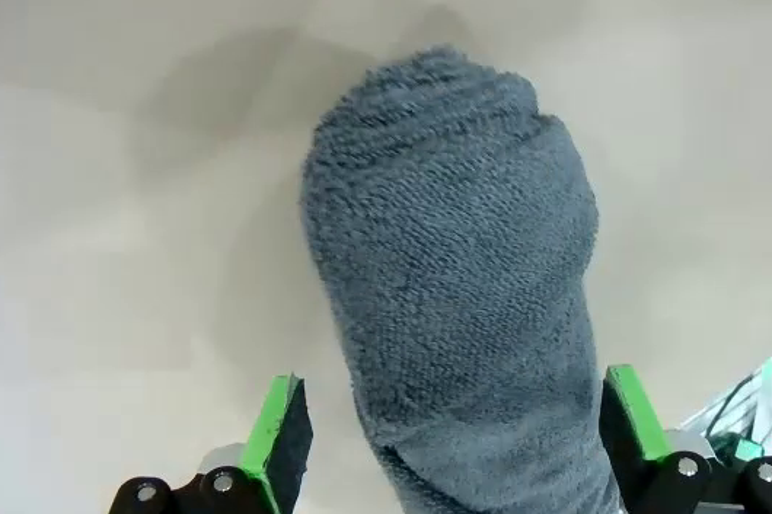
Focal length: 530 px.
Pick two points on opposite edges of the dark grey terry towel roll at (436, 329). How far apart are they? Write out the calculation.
True span ~ 6.1 cm
Opposite edges: (346, 356), (581, 287)
Apparent span = sqrt((581 - 346)**2 + (356 - 287)**2) = 245 px
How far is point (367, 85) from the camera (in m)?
0.119
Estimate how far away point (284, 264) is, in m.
0.171
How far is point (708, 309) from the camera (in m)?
0.256
